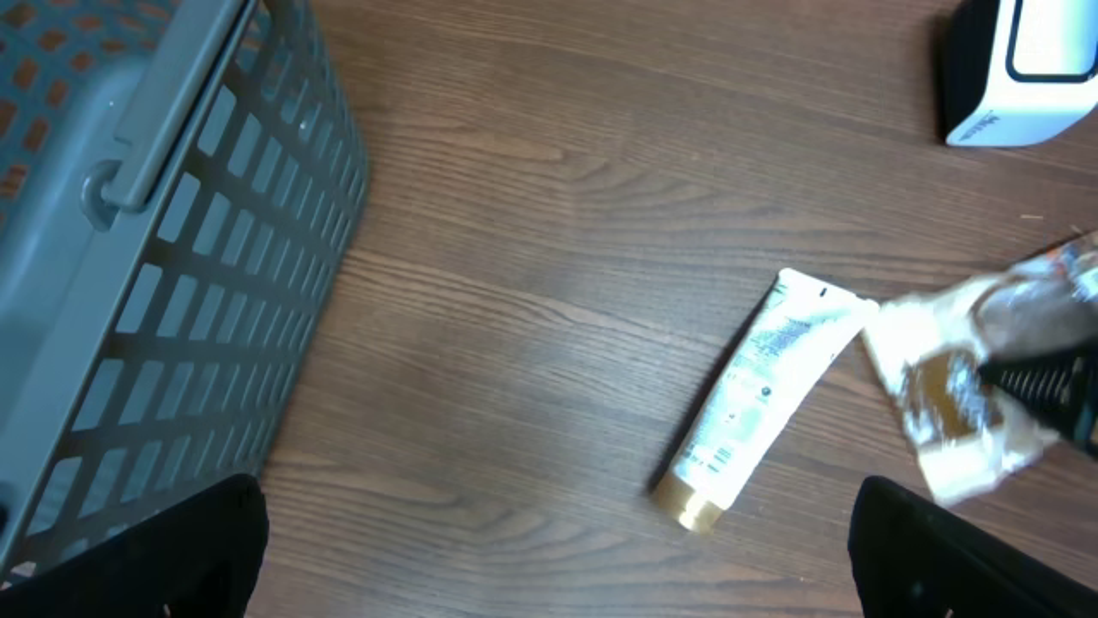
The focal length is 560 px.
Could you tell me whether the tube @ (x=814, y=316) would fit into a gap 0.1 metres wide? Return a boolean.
true
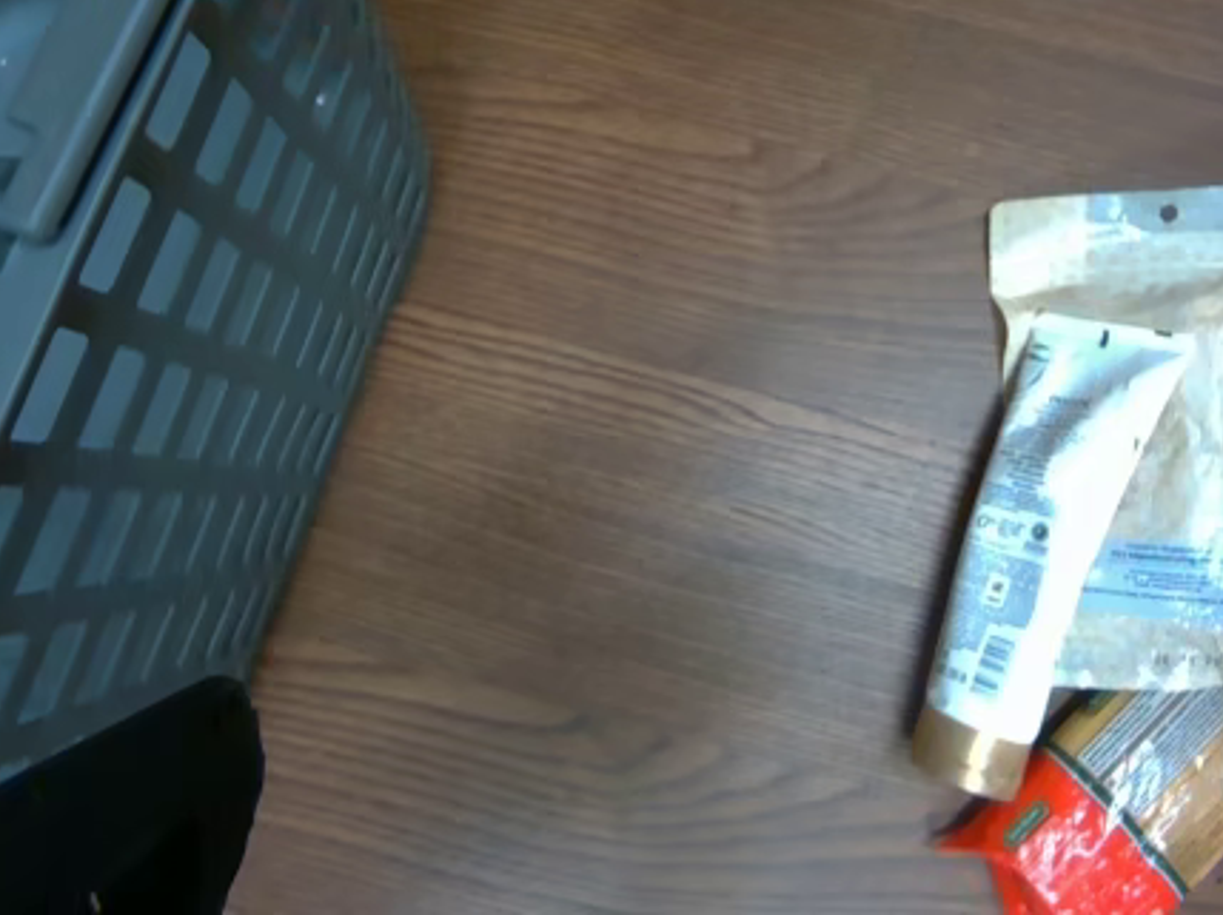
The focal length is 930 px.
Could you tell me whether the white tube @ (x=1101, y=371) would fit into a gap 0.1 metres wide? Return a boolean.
true
